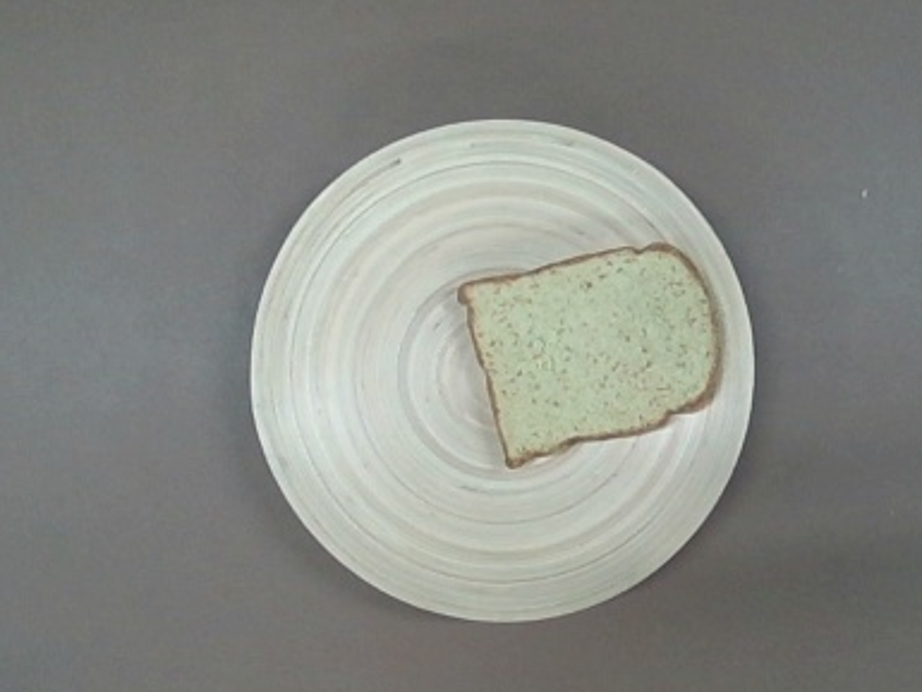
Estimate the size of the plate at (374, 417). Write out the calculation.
True size ≈ 30.4 cm
Edges: (252, 372), (753, 372)
Size in the image = 753 - 252 = 501 px
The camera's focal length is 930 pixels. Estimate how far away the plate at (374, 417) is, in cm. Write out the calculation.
Distance = focal length × true size / size in the image = 930 × 30.4 / 501 = 56.4 cm
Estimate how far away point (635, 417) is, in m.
0.559
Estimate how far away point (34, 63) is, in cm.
57.7
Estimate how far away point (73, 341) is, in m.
0.589
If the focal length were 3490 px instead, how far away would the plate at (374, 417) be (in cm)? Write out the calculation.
Distance = focal length × true size / size in the image = 3490 × 30.4 / 501 = 211.8 cm
